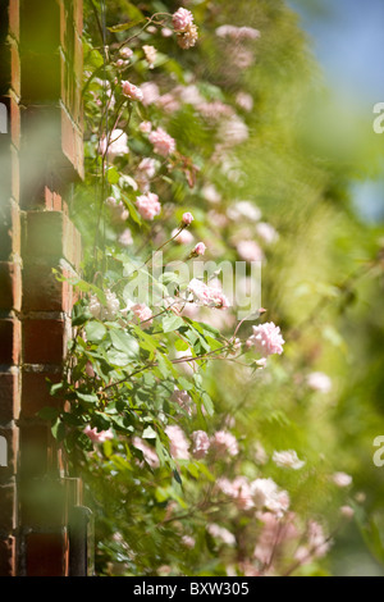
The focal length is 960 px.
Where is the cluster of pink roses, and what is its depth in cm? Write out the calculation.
Pixel: (184, 28)
Endpoints: (179, 8), (190, 48)
Apparent size = sqrt((190 - 179)**2 + (48 - 8)**2) = 41 px
Real size ~ 5.2 cm
Depth = focal length * real size / apparent size = 960 * 5.2 / 41 = 121.8 cm
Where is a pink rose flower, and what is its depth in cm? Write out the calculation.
Pixel: (208, 295)
Endpoints: (188, 284), (228, 306)
Apparent size = sqrt((228 - 188)**2 + (306 - 284)**2) = 46 px
Real size ~ 5.3 cm
Depth = focal length * real size / apparent size = 960 * 5.3 / 46 = 110.6 cm
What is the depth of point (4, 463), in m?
1.00
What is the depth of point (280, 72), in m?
1.71
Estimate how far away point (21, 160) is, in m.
1.03
